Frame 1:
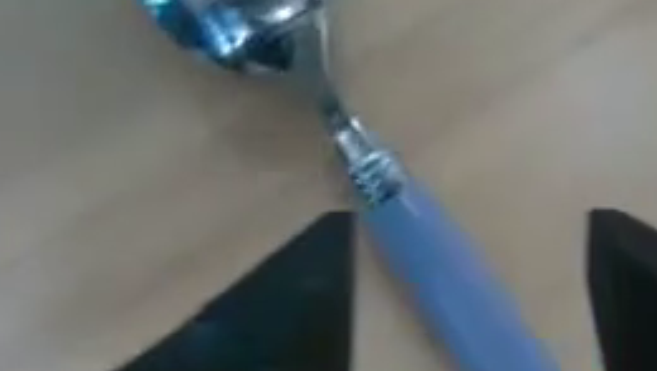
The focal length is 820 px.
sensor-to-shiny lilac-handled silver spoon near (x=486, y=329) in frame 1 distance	6.6 inches.
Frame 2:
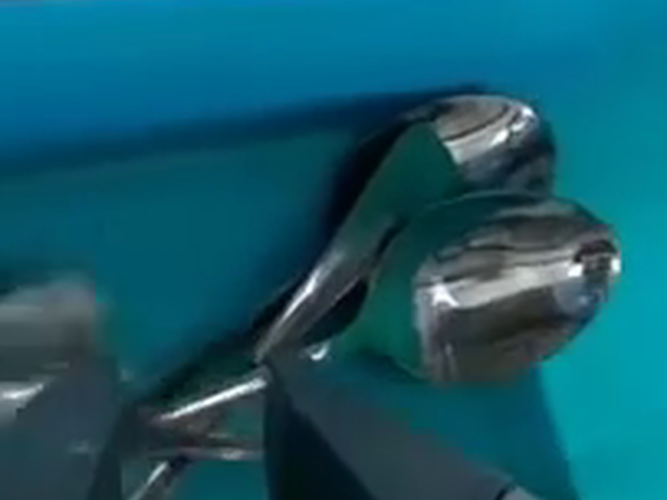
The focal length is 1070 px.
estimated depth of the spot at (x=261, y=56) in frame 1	6.2 inches.
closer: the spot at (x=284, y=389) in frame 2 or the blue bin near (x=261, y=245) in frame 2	The spot at (x=284, y=389) in frame 2.
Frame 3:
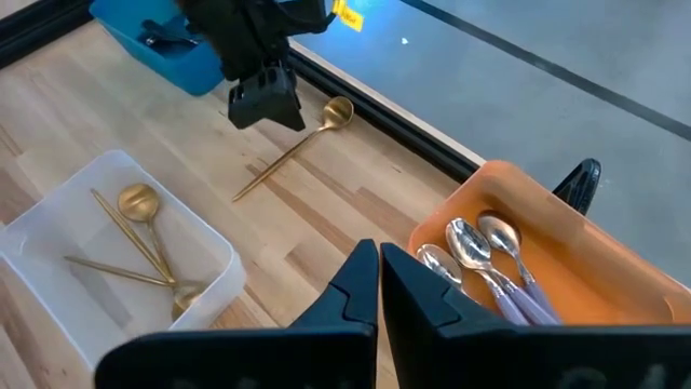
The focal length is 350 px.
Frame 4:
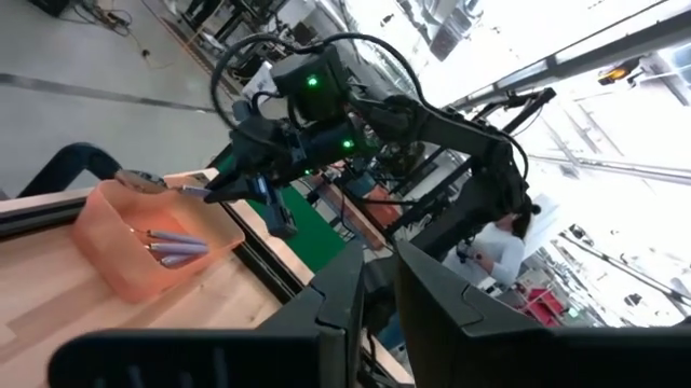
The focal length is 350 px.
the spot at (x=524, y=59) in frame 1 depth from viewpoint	6.7 inches.
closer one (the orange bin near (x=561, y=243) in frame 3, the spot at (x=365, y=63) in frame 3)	The orange bin near (x=561, y=243) in frame 3.
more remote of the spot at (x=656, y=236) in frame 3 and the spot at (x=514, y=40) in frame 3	The spot at (x=514, y=40) in frame 3.
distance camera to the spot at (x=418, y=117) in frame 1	6.6 inches.
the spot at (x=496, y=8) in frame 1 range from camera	6.6 inches.
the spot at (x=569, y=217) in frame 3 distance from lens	11.7 inches.
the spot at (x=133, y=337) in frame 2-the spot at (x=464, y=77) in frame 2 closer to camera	The spot at (x=133, y=337) in frame 2.
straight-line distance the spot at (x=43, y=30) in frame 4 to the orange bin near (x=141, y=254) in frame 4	120.2 inches.
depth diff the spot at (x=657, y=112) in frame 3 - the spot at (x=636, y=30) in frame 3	-9.6 inches.
